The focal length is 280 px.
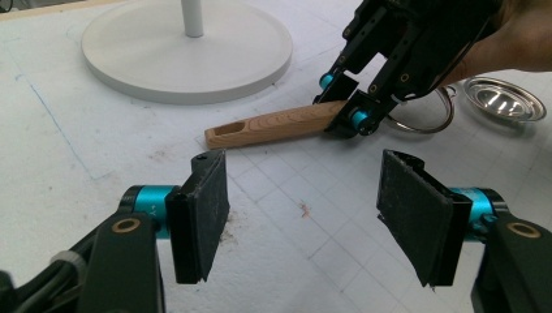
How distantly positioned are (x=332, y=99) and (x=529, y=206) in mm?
164

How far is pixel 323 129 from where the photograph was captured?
0.22 meters

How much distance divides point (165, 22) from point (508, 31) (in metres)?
0.30

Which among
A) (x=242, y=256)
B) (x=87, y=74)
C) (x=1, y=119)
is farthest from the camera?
(x=87, y=74)

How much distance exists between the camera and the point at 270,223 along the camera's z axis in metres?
0.17

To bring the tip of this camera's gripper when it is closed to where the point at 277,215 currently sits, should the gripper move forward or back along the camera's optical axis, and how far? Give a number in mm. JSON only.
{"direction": "forward", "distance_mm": 63}

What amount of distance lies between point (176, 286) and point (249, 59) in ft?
0.69

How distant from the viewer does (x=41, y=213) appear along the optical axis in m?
0.16

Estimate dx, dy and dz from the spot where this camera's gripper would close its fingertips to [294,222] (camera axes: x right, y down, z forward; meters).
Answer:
(0.002, 0.033, 0.061)

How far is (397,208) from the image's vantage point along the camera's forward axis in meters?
0.09

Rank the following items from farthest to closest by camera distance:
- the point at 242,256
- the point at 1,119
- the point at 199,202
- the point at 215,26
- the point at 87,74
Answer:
1. the point at 215,26
2. the point at 87,74
3. the point at 1,119
4. the point at 242,256
5. the point at 199,202

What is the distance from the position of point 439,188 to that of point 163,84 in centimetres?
22.2

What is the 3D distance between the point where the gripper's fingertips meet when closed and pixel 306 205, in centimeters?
7.5

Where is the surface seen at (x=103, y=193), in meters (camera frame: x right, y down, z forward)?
(-0.107, 0.023, 0.173)

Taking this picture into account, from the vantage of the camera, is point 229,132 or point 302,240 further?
point 229,132

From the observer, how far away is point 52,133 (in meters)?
0.20

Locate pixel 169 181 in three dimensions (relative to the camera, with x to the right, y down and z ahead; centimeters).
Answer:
(-6.9, 1.7, 18.4)

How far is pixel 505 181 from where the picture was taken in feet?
0.72

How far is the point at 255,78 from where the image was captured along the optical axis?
0.26 metres

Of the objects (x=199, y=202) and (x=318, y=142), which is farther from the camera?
(x=318, y=142)

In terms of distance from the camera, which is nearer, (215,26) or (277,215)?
(277,215)

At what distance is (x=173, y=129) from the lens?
8.49 inches

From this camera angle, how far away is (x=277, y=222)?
0.570 ft

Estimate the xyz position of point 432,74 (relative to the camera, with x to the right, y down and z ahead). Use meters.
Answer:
(0.098, -0.051, 0.176)

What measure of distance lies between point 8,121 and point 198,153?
0.14 m

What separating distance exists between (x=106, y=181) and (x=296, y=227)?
12.4cm

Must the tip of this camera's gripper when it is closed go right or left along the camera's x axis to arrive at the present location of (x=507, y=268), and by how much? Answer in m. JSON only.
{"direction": "right", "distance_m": 0.037}
